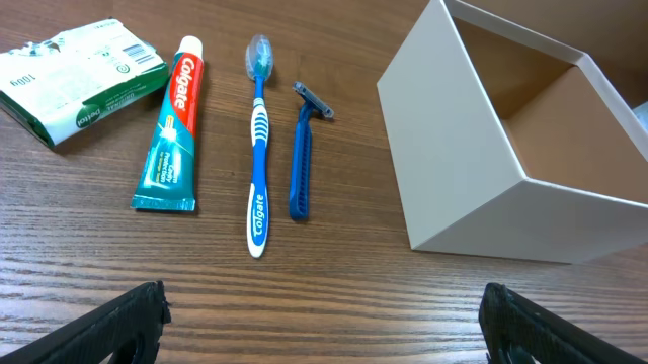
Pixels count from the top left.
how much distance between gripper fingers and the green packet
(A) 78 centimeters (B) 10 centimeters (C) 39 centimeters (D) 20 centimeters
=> (D)
